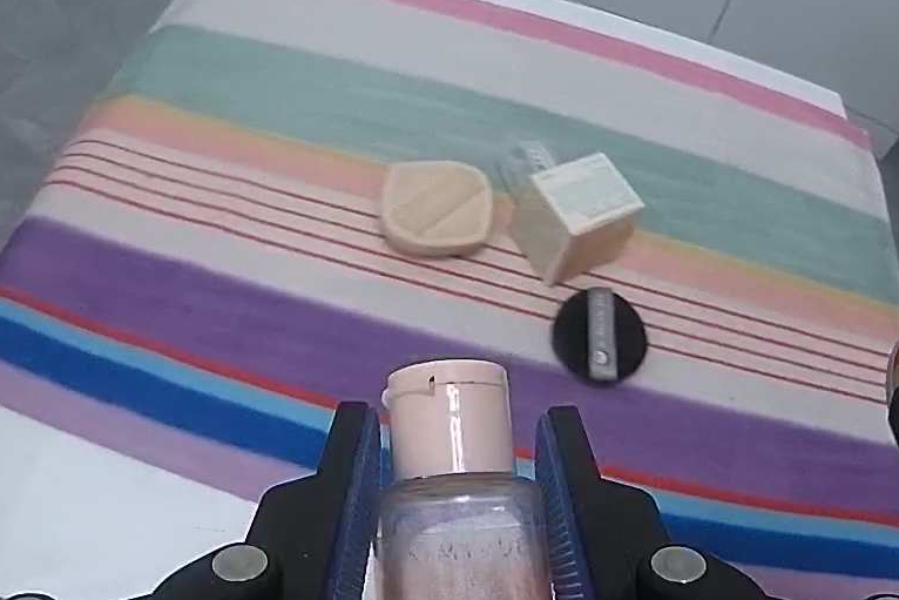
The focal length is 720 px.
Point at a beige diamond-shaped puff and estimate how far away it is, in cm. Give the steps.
Location: (432, 207)
Endpoints: (380, 209), (494, 209)
Apparent size = 494 - 380 = 114 px
True size: about 6.5 cm
Depth = focal length * true size / apparent size = 720 * 6.5 / 114 = 41.1 cm
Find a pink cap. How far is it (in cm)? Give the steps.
Location: (445, 408)
Endpoints: (390, 421), (508, 414)
Apparent size = sqrt((508 - 390)^2 + (421 - 414)^2) = 118 px
True size: about 1.9 cm
Depth = focal length * true size / apparent size = 720 * 1.9 / 118 = 11.6 cm
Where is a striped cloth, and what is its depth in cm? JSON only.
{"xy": [197, 281], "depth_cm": 37.1}
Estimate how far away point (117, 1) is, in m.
1.221
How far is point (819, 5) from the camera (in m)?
1.109
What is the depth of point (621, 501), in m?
0.091
